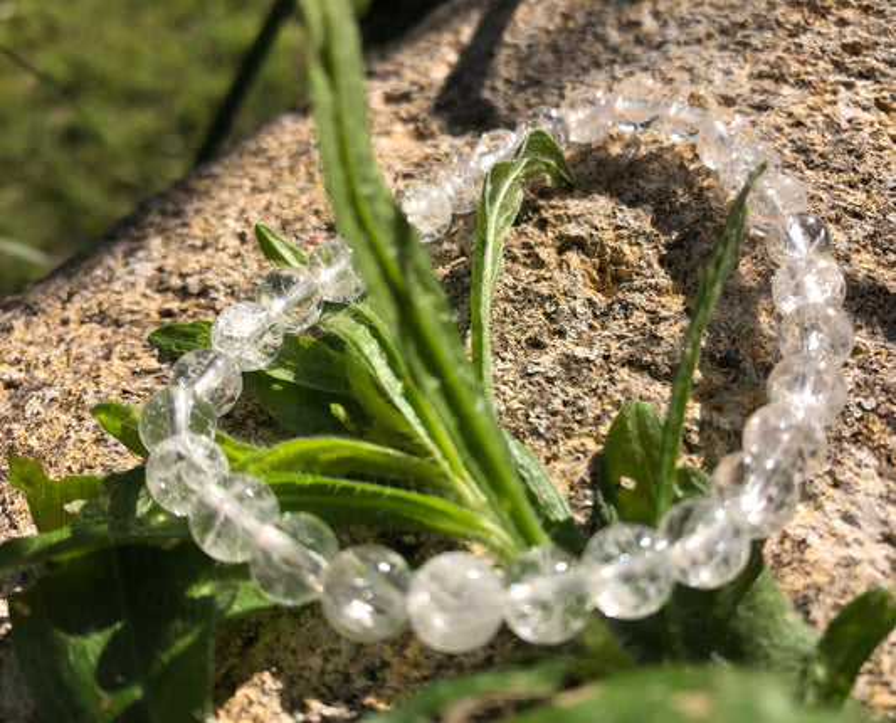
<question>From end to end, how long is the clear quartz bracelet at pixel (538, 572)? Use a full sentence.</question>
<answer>A ruler laid along the clear quartz bracelet at pixel (538, 572) would read about 6.2cm.</answer>
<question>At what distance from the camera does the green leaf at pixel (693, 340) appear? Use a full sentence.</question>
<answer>By my estimate, the green leaf at pixel (693, 340) is 14.1cm from the camera.</answer>
